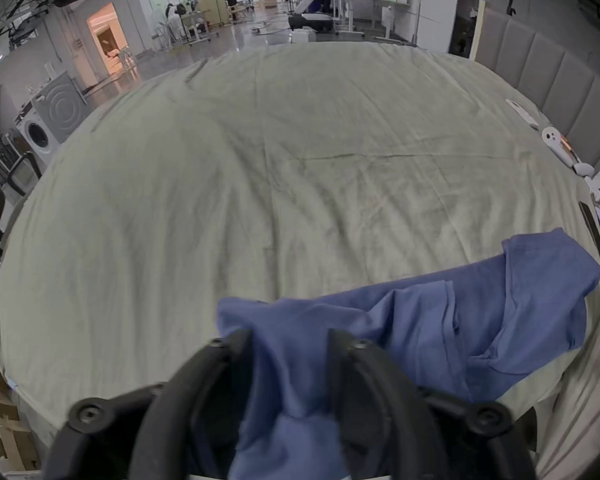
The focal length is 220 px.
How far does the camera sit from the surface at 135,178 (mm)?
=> 295
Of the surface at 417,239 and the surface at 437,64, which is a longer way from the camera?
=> surface at 437,64
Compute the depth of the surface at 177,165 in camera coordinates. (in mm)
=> 297
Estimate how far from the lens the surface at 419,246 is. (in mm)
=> 215
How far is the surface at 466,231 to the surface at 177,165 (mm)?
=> 409
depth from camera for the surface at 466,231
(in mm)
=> 220
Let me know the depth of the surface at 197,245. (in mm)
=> 227
